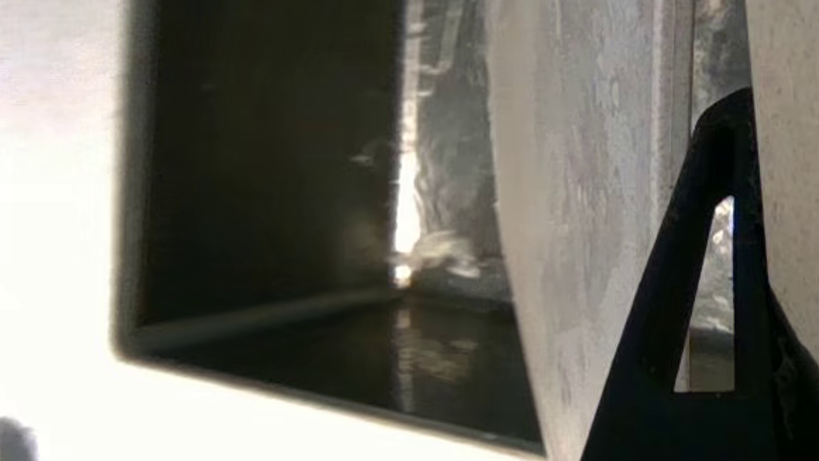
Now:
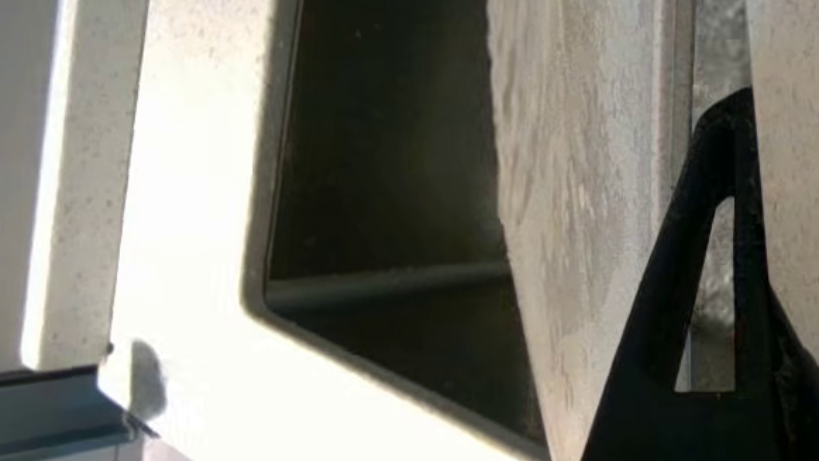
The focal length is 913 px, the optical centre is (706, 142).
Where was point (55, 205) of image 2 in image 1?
out of view
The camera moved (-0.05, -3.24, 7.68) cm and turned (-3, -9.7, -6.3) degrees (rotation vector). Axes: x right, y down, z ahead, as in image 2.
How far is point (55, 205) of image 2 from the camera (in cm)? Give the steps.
Match in image 1: out of view, so can't triangulate
Depth ≈ 59.3 cm
